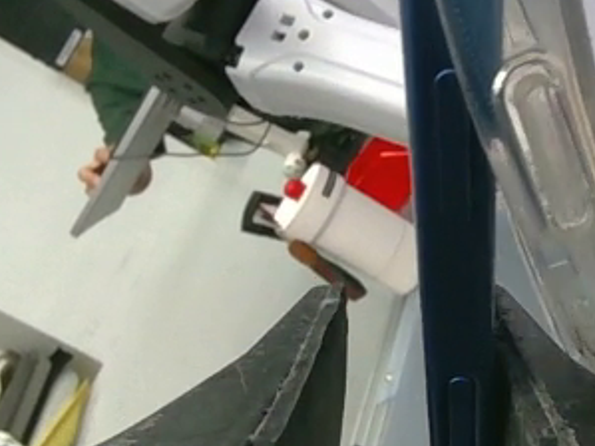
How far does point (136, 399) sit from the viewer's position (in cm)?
273.8

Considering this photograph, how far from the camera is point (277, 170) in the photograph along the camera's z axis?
3.476m

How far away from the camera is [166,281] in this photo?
298.2 cm

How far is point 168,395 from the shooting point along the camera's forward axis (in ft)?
9.167

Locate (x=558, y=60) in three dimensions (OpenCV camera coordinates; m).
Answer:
(0.026, -0.016, 0.082)

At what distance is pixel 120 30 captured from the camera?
0.465 metres

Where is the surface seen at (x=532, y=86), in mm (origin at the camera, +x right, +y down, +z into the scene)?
(23, -13, 83)

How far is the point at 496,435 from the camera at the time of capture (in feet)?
0.345

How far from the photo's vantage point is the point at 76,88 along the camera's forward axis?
124.36 inches

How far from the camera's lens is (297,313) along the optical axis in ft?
0.409

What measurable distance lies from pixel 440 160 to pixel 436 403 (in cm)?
3.4

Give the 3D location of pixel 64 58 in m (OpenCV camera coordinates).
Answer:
(-0.307, -0.222, 1.205)

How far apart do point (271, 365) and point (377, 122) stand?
362mm

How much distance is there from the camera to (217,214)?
322.7 centimetres
